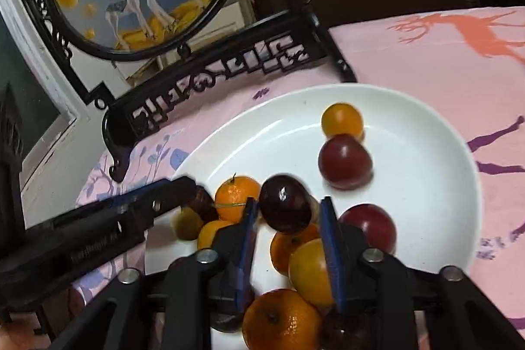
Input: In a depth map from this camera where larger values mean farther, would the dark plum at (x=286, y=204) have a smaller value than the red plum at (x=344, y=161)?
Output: Yes.
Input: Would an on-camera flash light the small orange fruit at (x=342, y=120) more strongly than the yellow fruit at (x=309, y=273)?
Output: No.
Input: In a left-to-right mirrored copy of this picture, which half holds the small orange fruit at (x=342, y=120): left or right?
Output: Left.
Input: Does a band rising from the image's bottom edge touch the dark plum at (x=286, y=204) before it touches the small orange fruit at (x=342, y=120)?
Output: Yes.
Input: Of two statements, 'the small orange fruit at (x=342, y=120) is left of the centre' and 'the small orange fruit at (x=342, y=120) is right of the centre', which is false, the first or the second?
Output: The first.
